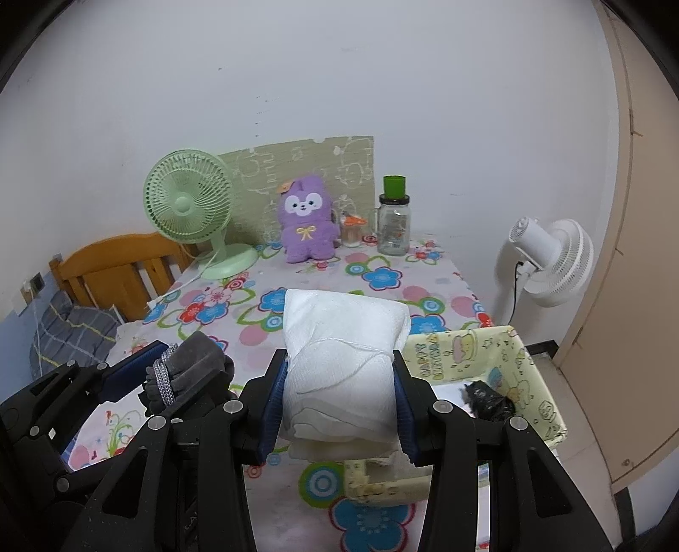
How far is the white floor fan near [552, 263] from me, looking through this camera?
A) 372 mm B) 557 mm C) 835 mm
B) 557 mm
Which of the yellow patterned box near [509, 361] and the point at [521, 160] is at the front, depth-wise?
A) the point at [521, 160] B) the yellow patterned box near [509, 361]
B) the yellow patterned box near [509, 361]
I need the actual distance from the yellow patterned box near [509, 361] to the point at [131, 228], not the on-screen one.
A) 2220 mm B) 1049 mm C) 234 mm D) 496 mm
B) 1049 mm
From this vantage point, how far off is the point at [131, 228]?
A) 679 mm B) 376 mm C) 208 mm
A) 679 mm
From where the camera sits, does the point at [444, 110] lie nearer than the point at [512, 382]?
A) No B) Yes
A) No
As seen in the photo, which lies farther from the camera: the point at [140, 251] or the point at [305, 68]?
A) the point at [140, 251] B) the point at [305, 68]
A) the point at [140, 251]
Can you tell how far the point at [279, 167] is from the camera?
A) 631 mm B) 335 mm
A) 631 mm
